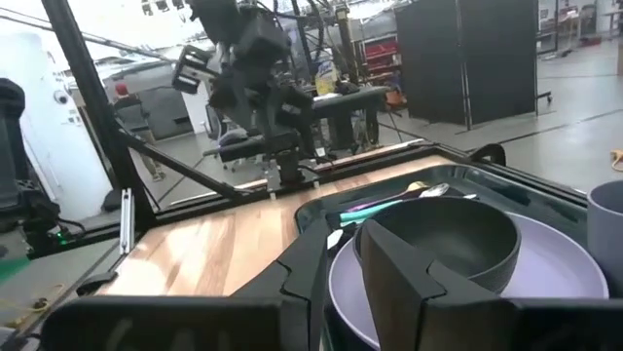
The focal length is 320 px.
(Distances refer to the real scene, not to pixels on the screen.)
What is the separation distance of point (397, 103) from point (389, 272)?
506.6 centimetres

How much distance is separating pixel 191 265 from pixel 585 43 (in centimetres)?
611.7

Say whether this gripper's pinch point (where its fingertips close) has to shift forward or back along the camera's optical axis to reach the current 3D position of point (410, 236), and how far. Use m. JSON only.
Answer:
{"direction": "forward", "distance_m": 0.254}

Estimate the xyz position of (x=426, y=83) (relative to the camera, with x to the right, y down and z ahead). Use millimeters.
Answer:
(1533, -1265, 4239)

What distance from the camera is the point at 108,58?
3843 mm

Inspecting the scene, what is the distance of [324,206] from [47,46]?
14.542 ft

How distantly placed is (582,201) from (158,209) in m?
0.845

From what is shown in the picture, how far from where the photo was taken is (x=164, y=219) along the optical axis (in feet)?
2.497

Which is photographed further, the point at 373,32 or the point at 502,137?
the point at 373,32

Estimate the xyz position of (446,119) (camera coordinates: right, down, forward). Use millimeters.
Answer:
(1761, -765, 4160)

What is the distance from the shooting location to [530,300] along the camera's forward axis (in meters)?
0.036

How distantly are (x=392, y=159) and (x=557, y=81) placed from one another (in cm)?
567.6

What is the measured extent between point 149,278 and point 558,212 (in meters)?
0.622

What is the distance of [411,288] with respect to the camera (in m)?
0.065

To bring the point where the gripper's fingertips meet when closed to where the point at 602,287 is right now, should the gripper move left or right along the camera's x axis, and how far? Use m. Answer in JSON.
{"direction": "right", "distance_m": 0.228}

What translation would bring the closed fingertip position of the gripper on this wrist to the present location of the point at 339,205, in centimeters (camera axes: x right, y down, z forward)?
(4.1, 3.6, 51.0)

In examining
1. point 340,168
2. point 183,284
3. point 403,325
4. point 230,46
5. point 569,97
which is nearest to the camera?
point 403,325

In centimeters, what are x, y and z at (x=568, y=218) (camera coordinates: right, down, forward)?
(32.8, 5.3, 40.2)

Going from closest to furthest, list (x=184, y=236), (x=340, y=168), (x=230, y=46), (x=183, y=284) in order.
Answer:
(x=230, y=46) → (x=183, y=284) → (x=184, y=236) → (x=340, y=168)

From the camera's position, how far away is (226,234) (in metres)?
0.627

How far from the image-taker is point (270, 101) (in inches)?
17.58

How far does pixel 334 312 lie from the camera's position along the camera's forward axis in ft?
1.105

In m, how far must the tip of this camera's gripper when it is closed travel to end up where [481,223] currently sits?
0.272

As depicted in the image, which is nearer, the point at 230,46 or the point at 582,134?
the point at 230,46

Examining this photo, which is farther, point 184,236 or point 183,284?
point 184,236

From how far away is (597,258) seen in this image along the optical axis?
11.33 inches

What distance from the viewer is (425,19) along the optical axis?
3.923 m
